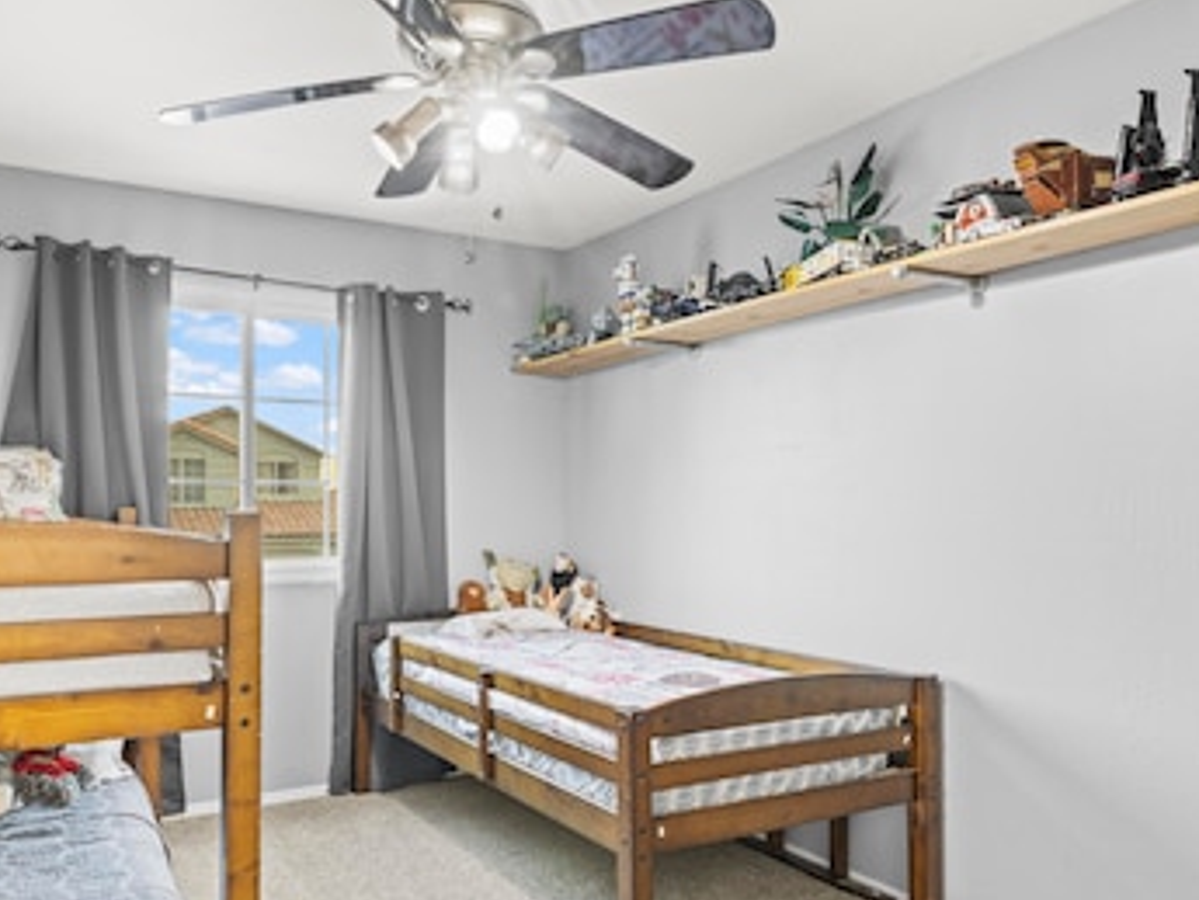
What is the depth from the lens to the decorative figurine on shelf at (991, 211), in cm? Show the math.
Edges: (934, 225), (1026, 199)
Physical size across the view ≈ 24.1 cm
Apparent size = √((1026 − 934)² + (225 − 199)²) = 96 px
Focal length ≈ 990 px
Depth = focal length × physical size / apparent size = 990 × 24.1 / 96 = 248.5 cm
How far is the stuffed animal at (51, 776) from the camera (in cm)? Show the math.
Edges: (12, 776), (91, 776)
Physical size across the view ≈ 21.6 cm
Apparent size = 91 − 12 = 79 px
Depth = focal length × physical size / apparent size = 990 × 21.6 / 79 = 270.7 cm
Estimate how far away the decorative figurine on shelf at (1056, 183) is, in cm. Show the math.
Edges: (1015, 176), (1113, 176)
Physical size across the view ≈ 23.4 cm
Apparent size = 1113 − 1015 = 98 px
Depth = focal length × physical size / apparent size = 990 × 23.4 / 98 = 236.4 cm
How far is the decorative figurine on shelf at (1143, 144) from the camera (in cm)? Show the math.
Edges: (1146, 88), (1146, 194)
Physical size across the view ≈ 23.9 cm
Apparent size = 194 − 88 = 106 px
Depth = focal length × physical size / apparent size = 990 × 23.9 / 106 = 223.2 cm
